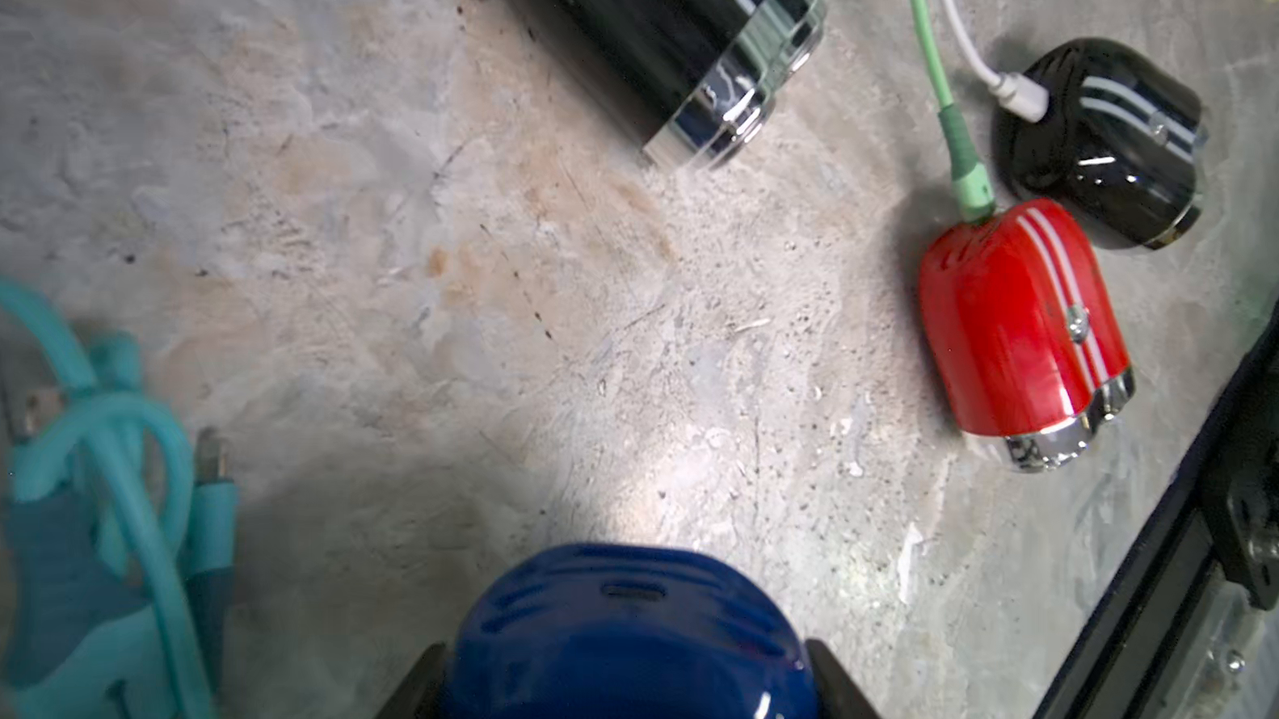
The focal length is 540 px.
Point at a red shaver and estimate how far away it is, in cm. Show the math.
Position in the image: (1024, 338)
Edge pixels: (984, 220), (1067, 462)
Apparent span = √((1067 - 984)² + (462 - 220)²) = 256 px
Actual span ≈ 6.8 cm
Distance = focal length · actual span / apparent span = 540 · 6.8 / 256 = 14.3 cm
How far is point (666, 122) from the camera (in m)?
0.12
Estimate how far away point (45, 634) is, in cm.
7.0
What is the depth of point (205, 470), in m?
0.10
